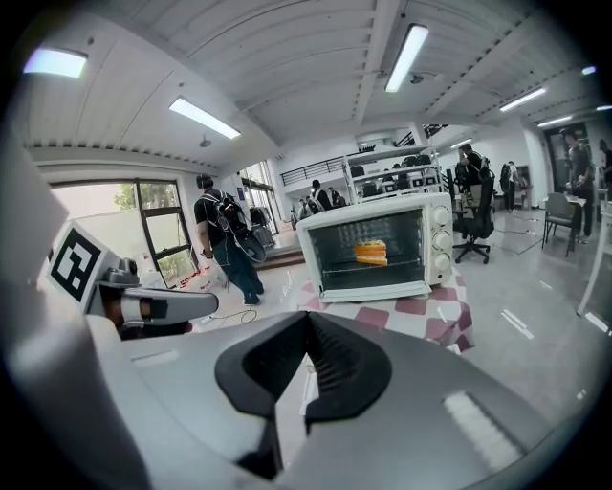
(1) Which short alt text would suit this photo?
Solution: A robot gripper faces a small countertop oven in a busy indoor hall.
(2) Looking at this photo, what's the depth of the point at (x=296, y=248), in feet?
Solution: 11.4 feet
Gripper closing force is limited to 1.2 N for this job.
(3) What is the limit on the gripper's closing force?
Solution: 1.2 N
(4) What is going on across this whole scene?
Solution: A gripper with dark jaws points toward a pale toaster oven on a table with a red and white checked cloth, and something orange is visible inside the oven. Around it is a large, bright indoor space with long ceiling lights, chairs and big windows. Several people are standing around in the background, some wearing backpacks.
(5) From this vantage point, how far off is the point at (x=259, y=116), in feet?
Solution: 6.6 feet
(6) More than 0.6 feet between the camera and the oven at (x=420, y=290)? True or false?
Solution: true
